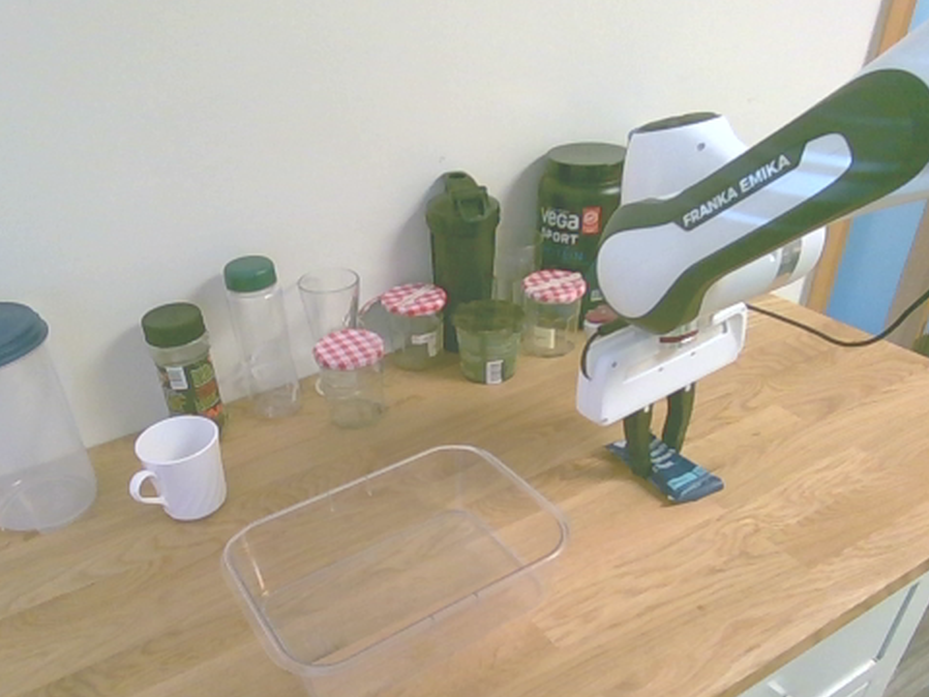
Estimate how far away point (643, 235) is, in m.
0.530
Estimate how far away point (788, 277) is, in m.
0.574
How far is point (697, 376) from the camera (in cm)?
75.4
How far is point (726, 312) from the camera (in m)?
0.719
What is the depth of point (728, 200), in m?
0.467
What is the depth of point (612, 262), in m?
0.556
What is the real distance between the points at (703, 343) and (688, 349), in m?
0.019
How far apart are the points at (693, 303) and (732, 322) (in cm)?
24.8
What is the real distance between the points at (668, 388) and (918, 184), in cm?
34.6
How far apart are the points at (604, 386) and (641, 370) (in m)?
0.048
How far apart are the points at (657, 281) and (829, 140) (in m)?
0.141
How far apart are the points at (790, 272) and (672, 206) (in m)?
0.129
